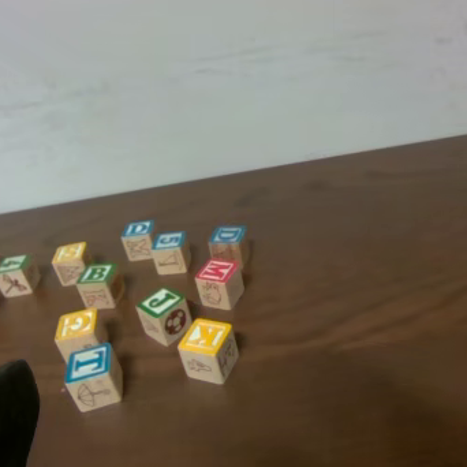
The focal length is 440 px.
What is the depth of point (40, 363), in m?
0.354
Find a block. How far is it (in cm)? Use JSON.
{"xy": [208, 344], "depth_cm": 30.2}
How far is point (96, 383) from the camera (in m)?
0.295
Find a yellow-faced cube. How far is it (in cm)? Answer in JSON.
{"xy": [81, 332], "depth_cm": 33.2}
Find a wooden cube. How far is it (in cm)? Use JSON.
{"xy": [93, 378], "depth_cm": 29.3}
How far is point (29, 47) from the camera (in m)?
0.525
